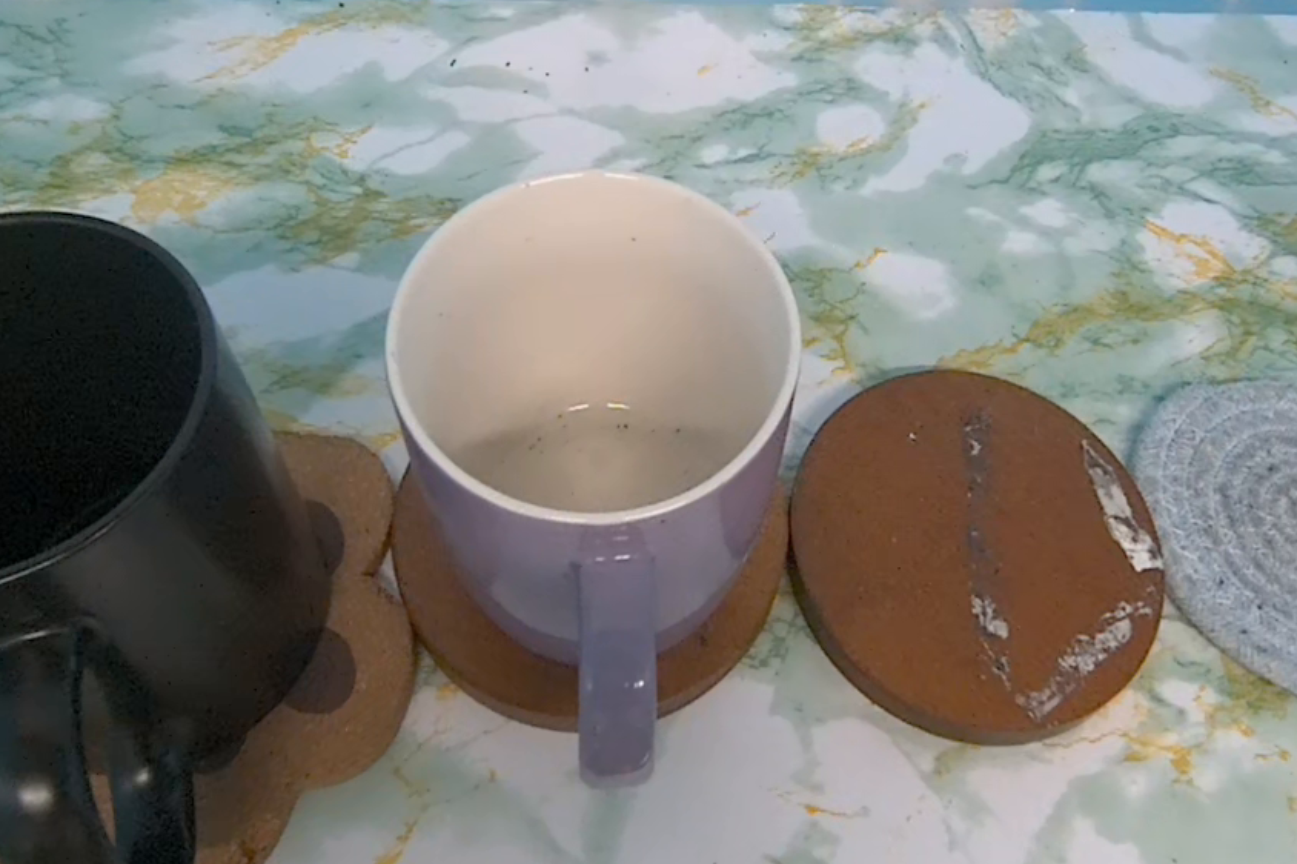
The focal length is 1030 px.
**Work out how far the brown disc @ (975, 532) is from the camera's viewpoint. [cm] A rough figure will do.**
around 30 centimeters

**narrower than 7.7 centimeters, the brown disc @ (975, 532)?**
no

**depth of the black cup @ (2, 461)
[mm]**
around 239 millimeters

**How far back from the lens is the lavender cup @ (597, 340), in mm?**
around 275 millimeters

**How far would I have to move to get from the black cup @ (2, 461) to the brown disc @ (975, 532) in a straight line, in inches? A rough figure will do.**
around 10 inches

